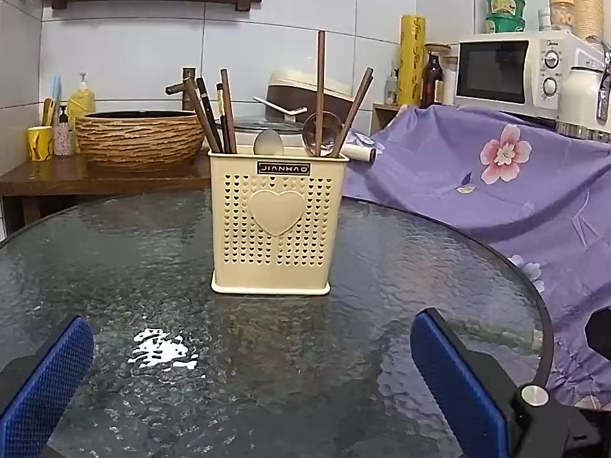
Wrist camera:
**Looking at the cream utensil holder, how wide is it?
Options: 3 inches | 5 inches**
5 inches

**In three-dimensional space, how far apart are the woven basin at [140, 140] and the round desk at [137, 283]?
Options: 74 inches | 13 inches | 42 inches | 23 inches**
23 inches

**Which of the two, the round desk or the woven basin, is further from the camera?
Options: the woven basin | the round desk**
the woven basin

